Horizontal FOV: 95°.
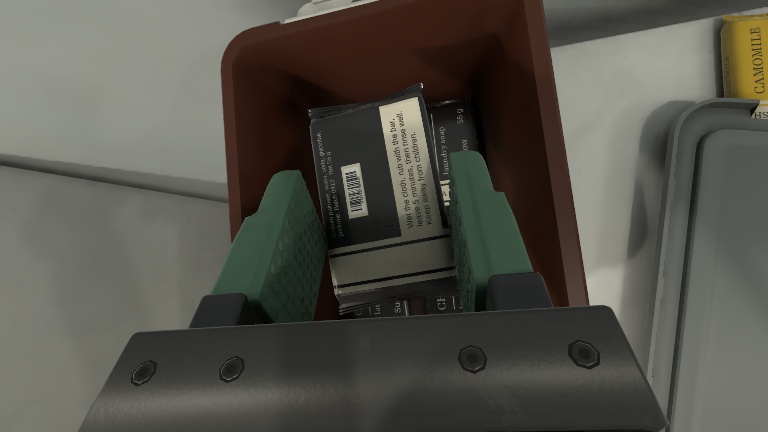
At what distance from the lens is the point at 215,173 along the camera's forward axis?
61.6cm

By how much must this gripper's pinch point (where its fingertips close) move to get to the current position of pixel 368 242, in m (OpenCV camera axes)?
(-0.005, 0.016, 0.005)

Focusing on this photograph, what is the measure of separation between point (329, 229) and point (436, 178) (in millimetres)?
46

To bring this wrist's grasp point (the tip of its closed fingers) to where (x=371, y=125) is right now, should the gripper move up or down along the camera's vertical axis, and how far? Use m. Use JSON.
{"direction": "up", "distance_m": 0.031}

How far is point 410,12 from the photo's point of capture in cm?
18.0

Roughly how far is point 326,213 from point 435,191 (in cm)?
4.4

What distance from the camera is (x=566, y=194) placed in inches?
6.03

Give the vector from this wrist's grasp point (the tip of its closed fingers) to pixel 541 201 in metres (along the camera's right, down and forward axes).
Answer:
(0.075, -0.002, 0.034)

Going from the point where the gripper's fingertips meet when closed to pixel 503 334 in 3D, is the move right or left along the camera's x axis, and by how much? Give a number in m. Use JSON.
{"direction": "right", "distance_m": 0.022}

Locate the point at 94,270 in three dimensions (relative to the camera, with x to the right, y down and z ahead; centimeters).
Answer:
(-46.0, 8.7, 56.1)

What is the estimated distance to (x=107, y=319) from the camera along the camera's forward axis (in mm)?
572

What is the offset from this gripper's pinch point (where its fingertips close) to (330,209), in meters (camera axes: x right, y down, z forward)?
(-0.020, 0.003, 0.009)

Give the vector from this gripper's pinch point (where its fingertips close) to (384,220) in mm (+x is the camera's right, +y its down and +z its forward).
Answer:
(1, 7, 4)

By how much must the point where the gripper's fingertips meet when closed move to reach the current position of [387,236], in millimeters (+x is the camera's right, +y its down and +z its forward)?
(2, 13, 4)

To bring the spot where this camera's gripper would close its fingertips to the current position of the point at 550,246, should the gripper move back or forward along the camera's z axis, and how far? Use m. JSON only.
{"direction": "forward", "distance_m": 0.029}

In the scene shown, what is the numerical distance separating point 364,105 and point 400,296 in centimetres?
8.0

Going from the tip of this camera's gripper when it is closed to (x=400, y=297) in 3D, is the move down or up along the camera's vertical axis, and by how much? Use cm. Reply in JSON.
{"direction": "down", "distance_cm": 3.8}

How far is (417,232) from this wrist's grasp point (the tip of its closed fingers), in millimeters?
18

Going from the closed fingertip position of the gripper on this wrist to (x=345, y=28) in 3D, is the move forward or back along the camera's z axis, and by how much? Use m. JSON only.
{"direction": "forward", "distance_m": 0.056}

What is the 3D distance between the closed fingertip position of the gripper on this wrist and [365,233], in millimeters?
15
